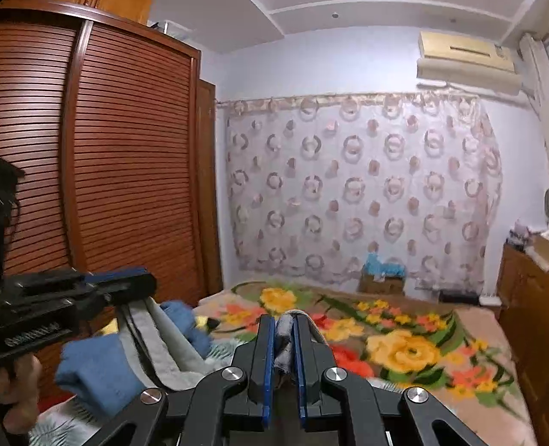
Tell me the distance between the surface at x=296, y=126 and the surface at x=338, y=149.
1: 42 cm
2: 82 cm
1
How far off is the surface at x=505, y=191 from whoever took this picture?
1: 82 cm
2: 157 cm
2
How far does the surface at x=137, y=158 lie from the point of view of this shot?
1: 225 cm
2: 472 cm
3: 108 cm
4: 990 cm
3
